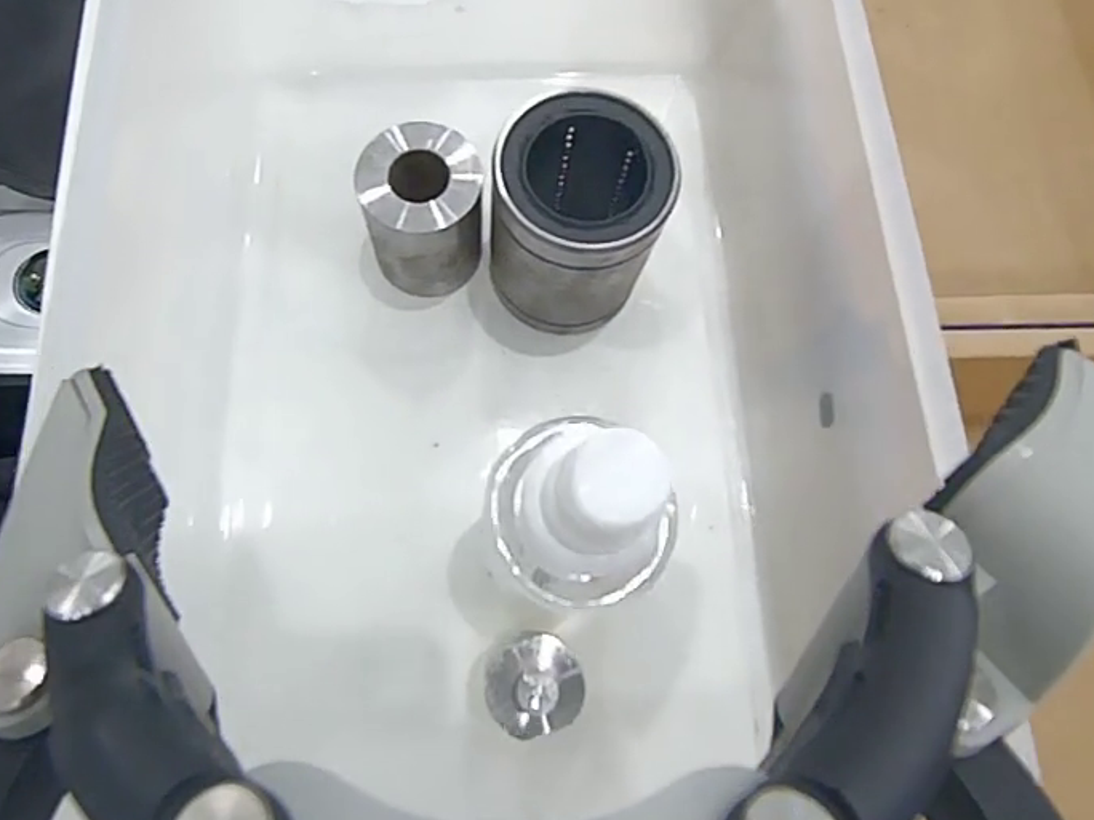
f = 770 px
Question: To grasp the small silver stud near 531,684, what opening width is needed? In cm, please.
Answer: 2.5 centimetres

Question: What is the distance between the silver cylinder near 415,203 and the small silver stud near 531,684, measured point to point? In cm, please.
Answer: 13.4 centimetres

